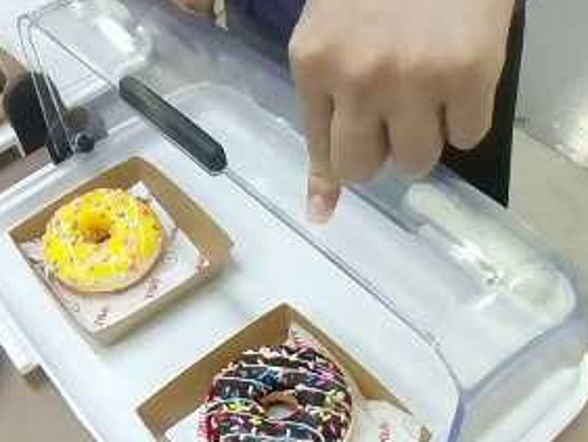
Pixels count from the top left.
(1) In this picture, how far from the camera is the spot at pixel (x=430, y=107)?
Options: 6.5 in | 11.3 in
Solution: 11.3 in
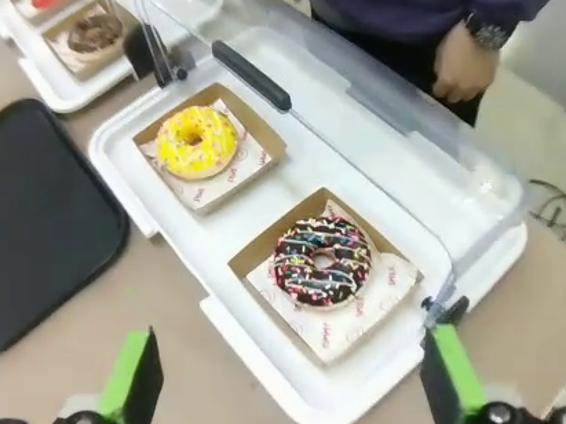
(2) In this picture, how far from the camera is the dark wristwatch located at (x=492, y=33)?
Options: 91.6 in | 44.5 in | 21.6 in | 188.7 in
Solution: 21.6 in
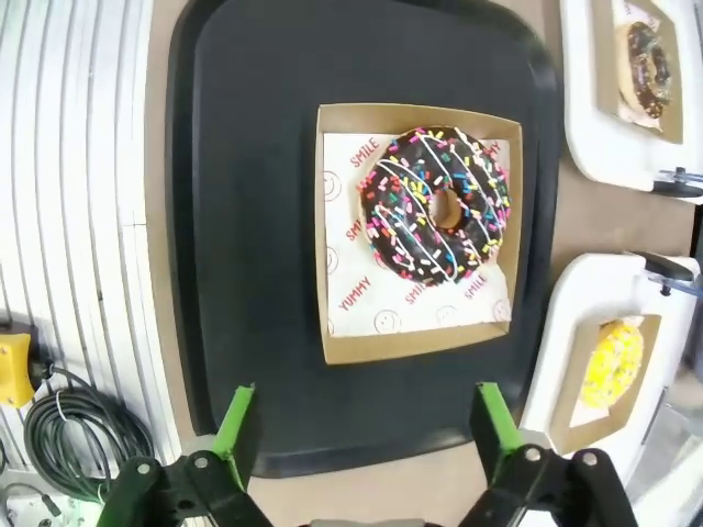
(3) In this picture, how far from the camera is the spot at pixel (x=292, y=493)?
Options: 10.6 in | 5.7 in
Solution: 10.6 in
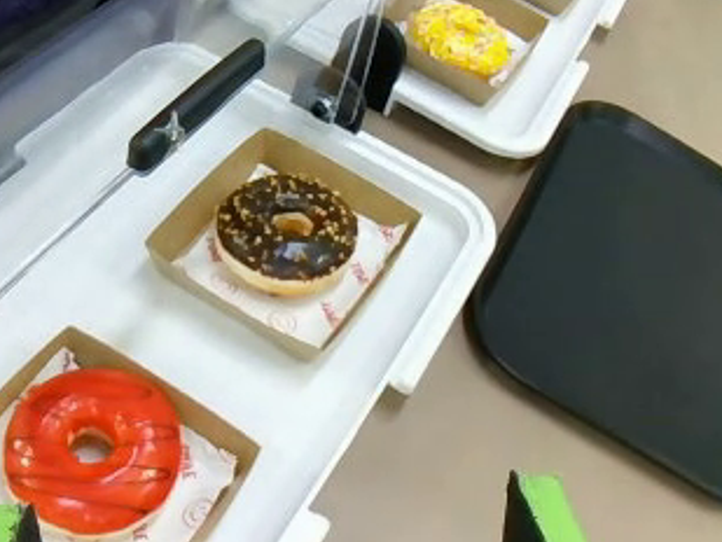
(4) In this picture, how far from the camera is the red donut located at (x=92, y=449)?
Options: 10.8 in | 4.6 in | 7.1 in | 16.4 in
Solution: 16.4 in
